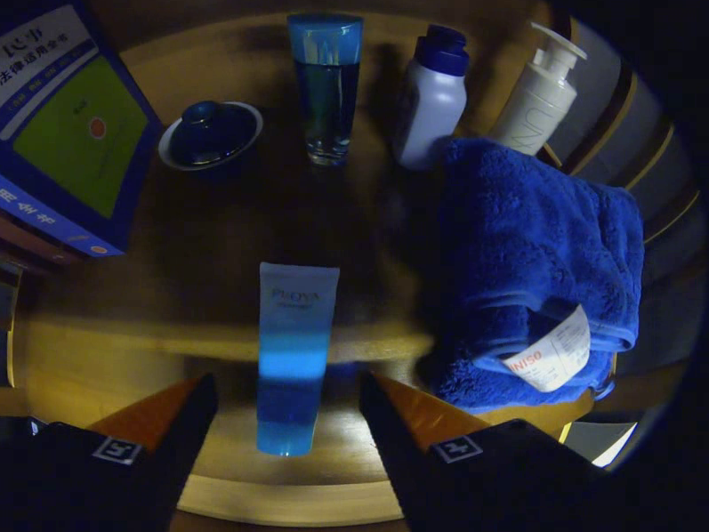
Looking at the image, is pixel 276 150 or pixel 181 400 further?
pixel 276 150

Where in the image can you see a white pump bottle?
(540, 95)

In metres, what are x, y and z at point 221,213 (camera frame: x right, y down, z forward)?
(-0.101, -0.048, 0.205)

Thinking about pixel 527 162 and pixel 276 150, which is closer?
pixel 527 162

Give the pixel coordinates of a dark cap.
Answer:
[442, 52]

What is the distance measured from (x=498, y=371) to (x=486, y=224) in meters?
0.08

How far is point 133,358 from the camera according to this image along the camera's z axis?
0.525 ft

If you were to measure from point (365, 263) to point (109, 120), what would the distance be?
245mm

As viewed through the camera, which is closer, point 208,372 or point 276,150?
point 208,372

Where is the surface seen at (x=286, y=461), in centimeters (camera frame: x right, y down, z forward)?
(-3.6, 15.1, 15.0)

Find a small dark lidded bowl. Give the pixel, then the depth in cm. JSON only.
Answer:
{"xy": [210, 134], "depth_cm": 16.9}

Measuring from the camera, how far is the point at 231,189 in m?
0.21

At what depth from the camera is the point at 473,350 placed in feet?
0.41

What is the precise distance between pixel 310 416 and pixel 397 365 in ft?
0.22

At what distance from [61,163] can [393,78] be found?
28.9 cm

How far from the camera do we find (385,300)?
196mm

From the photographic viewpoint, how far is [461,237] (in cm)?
15.0

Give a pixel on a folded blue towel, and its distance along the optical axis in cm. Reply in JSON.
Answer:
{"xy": [533, 266], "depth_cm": 12.4}

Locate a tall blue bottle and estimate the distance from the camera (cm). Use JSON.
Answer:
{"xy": [326, 88], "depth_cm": 14.4}

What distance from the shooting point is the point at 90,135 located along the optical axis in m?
0.12

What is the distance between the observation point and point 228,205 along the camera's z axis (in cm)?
20.8

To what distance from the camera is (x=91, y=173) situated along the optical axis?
0.440ft

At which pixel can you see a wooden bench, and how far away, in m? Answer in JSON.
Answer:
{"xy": [213, 239], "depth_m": 0.198}
